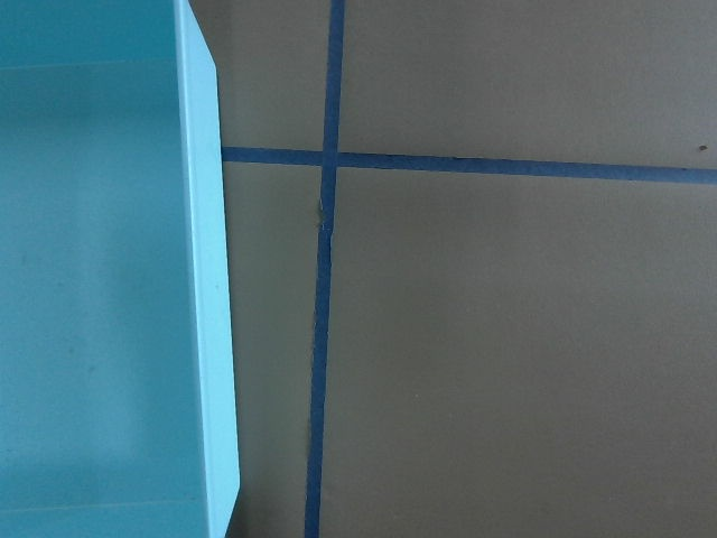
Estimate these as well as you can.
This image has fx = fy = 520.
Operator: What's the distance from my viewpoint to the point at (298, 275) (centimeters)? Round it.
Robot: 36 cm
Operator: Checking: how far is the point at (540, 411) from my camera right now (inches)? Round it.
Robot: 14 in
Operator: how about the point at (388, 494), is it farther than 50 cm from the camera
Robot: no
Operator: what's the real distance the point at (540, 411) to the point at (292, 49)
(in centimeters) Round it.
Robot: 31 cm
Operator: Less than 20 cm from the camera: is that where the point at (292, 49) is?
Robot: no
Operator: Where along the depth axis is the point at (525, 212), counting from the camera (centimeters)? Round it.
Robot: 36 cm
